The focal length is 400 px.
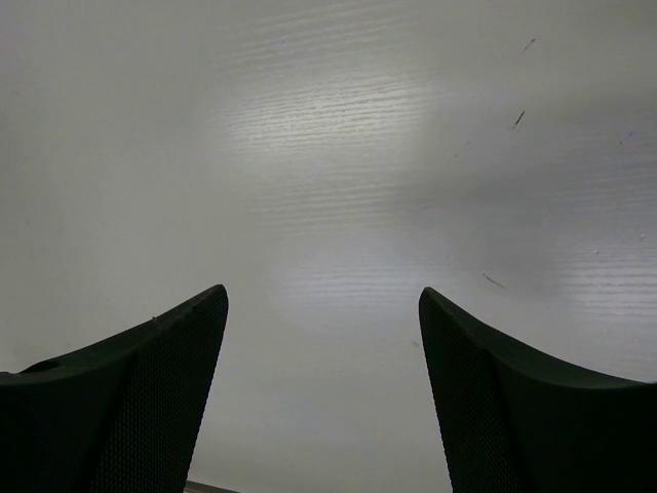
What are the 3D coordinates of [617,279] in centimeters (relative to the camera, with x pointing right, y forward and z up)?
(15.9, 22.7, -2.1)

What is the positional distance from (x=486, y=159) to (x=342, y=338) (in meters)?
0.162

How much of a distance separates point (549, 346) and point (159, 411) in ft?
0.784

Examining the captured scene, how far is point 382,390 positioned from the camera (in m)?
0.309

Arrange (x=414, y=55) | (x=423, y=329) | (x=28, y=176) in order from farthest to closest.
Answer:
(x=28, y=176) → (x=414, y=55) → (x=423, y=329)

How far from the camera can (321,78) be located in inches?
9.52

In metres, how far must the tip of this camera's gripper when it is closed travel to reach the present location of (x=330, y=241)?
0.131

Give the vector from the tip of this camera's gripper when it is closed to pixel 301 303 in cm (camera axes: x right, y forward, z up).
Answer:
(-2.2, 15.6, -2.6)

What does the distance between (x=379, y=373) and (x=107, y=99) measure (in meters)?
0.289

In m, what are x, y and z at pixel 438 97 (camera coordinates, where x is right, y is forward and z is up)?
(0.057, 0.224, 0.082)

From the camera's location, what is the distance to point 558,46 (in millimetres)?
199

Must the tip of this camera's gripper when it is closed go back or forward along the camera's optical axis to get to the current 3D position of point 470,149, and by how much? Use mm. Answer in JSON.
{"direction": "forward", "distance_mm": 80}

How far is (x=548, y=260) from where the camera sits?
23.6 centimetres

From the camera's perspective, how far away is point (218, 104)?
0.270 metres

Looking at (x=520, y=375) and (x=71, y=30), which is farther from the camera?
(x=71, y=30)

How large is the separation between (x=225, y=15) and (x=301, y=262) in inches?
6.56

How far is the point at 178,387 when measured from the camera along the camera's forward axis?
10.6 cm

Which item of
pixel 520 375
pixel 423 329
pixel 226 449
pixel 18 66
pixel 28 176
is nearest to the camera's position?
pixel 520 375

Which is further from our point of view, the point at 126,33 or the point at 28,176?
the point at 28,176

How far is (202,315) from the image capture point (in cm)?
12.4

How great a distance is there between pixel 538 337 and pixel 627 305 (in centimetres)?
5.2

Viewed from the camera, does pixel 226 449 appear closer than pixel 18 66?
No

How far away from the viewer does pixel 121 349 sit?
8.7cm

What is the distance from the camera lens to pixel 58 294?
39.9 centimetres

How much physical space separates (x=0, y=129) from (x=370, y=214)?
333 mm

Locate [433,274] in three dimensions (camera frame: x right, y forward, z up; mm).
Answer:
(62, 262, -20)

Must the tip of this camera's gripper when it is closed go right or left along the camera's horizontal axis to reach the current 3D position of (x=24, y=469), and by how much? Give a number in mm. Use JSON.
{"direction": "left", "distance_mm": 40}
